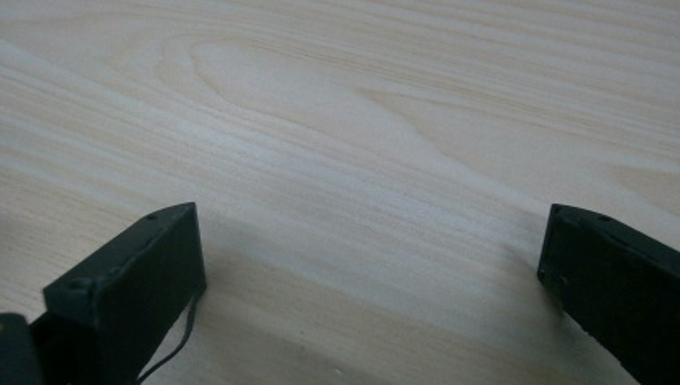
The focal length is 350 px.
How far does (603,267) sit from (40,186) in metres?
0.15

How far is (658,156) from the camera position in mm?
115

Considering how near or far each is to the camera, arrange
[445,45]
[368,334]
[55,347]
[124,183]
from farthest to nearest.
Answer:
[445,45] > [124,183] > [368,334] > [55,347]

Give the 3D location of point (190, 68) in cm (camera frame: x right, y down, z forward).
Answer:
(-5.7, -4.8, 13.4)

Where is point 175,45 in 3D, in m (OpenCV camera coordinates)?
(-0.066, -0.059, 0.139)

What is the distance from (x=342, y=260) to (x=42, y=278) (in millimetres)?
84

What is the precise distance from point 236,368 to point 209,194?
0.167 ft

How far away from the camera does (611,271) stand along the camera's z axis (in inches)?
2.60

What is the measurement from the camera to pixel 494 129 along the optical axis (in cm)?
12.0

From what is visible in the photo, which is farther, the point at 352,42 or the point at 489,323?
the point at 352,42

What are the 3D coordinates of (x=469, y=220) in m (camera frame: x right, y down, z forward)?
(0.039, 0.009, 0.105)

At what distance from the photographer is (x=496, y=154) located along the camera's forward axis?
115 millimetres

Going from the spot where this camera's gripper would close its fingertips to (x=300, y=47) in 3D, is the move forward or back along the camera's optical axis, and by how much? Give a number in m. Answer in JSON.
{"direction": "forward", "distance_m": 0.025}

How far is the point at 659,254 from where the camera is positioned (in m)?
0.06

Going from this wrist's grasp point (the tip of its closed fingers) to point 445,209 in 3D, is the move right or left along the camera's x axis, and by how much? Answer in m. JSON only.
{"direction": "right", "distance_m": 0.023}

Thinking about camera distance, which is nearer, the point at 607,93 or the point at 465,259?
the point at 465,259

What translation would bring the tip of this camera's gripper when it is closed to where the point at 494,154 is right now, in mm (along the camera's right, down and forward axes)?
(43, -19, 3)

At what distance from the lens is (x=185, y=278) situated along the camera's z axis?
75 millimetres

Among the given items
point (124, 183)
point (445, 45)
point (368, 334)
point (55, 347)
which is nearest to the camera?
point (55, 347)

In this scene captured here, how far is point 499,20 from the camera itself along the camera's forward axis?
144mm

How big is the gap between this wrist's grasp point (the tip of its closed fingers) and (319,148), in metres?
0.03

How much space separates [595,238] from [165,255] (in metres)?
0.09

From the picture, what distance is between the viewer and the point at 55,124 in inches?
4.81

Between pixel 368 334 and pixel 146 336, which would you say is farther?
pixel 368 334

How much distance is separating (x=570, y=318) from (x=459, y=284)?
30 mm

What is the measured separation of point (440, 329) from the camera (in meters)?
0.09

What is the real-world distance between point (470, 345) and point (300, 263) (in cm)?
5.0
